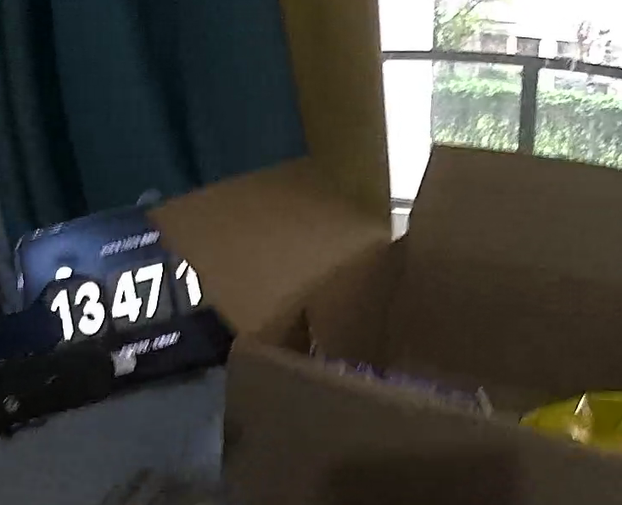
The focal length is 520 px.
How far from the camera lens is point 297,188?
451 millimetres

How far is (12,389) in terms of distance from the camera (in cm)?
13.4

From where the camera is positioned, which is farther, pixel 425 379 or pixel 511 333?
pixel 425 379

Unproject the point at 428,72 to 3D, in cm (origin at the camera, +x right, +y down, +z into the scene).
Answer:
(41.0, -69.8, 187.2)

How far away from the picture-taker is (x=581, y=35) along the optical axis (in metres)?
1.52

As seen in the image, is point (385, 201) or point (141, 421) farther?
point (385, 201)

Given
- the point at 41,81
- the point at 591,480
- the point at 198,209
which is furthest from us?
the point at 41,81

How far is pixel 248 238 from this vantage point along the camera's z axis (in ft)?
1.23

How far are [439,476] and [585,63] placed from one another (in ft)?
5.79

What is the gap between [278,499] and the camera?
0.28 m

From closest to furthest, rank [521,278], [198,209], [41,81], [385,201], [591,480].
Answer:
[591,480]
[198,209]
[521,278]
[385,201]
[41,81]

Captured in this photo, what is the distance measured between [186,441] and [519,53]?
1740 mm

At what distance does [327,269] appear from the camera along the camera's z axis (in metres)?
0.40

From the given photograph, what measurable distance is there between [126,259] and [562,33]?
166.7 cm

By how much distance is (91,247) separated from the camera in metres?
0.49

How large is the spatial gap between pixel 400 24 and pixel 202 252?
1802 mm

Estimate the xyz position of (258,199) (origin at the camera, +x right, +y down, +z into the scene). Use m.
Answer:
(-0.042, -0.042, 0.413)

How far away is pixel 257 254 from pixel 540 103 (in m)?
1.65

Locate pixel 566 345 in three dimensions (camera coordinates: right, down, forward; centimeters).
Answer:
(22.2, 7.6, 41.2)

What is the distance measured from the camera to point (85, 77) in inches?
20.41

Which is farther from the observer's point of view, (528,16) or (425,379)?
(528,16)

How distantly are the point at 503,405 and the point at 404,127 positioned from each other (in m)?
1.71

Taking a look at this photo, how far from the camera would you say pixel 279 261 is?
1.231 ft
